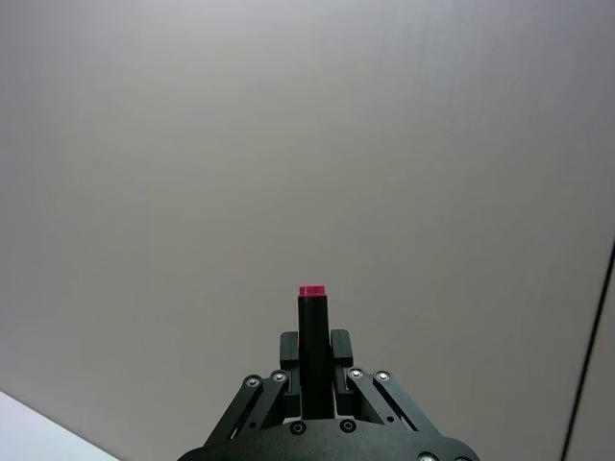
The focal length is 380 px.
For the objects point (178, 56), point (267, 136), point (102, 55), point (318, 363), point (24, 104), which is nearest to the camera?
point (318, 363)

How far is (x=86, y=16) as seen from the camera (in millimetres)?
547

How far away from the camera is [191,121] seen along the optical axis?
47.2cm

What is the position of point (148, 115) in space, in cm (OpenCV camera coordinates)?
(-20.8, -15.3, 49.7)

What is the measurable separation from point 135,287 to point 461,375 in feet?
1.309

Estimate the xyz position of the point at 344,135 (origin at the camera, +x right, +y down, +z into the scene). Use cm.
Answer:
(4.1, -10.1, 40.1)

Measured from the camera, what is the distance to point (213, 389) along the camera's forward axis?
44.6cm

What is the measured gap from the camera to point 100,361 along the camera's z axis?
1.676 feet

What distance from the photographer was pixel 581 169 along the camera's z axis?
320mm

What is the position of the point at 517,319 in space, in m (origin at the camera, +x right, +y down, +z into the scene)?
(0.189, 0.079, 0.335)

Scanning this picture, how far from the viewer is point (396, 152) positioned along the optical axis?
380 mm

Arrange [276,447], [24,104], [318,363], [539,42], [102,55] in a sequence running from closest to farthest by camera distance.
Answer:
[276,447] < [318,363] < [539,42] < [102,55] < [24,104]

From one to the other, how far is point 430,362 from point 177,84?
441 mm

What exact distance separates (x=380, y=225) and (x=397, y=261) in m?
0.040

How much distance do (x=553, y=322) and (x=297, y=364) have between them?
0.285 metres

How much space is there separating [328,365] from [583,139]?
315 millimetres

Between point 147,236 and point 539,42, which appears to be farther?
point 147,236

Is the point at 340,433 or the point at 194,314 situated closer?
the point at 340,433

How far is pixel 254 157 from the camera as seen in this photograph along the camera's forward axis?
0.438 m

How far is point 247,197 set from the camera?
44.0 centimetres

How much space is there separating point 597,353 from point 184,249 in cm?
42.9

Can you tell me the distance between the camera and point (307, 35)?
42.0cm
